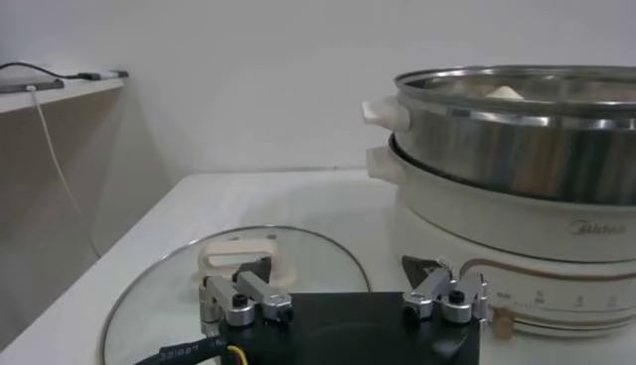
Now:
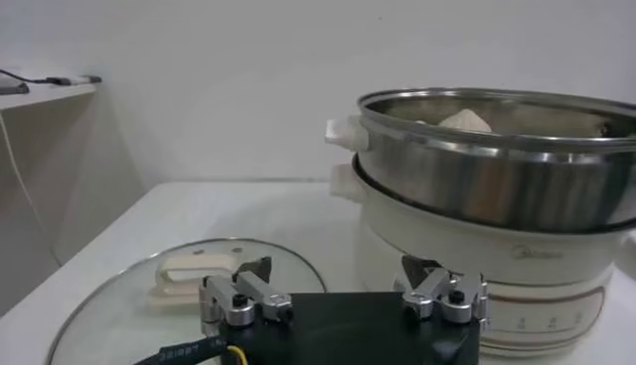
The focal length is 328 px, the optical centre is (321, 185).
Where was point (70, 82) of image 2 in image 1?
[99, 77]
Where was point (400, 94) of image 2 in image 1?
[437, 74]
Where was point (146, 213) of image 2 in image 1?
[178, 204]
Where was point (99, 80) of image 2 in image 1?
[127, 75]
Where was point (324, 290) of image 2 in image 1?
[361, 274]
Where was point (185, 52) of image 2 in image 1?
[210, 42]
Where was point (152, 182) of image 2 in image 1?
[181, 175]
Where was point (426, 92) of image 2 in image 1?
[464, 71]
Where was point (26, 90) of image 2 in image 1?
[61, 85]
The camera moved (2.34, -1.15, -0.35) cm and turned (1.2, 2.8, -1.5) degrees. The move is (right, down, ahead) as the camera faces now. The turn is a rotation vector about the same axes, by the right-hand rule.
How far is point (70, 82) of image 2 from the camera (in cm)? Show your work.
In image 1: (99, 77)
Lens distortion: small
Without the rotation = (99, 77) rotated by (-1.2, -2.8, 1.5) degrees = (79, 75)
Parallax in x = 79 - 70 = 9 px, too small to triangulate
Estimated depth ≈ 58.9 cm
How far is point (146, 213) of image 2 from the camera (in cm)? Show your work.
In image 1: (178, 204)
Lens distortion: small
Without the rotation = (178, 204) rotated by (-1.2, -2.8, 1.5) degrees = (158, 207)
Parallax in x = 158 - 146 = 12 px
Pixels from centre = 158 - 321 = -163 px
Depth = (focal length · move right - pixels from centre · move ahead) / parallax = (328 · 2.34 - (-163) · (-0.35)) / 12 = (767.52 - 57.05) / 12 = 710.47 / 12 = 59.2 cm
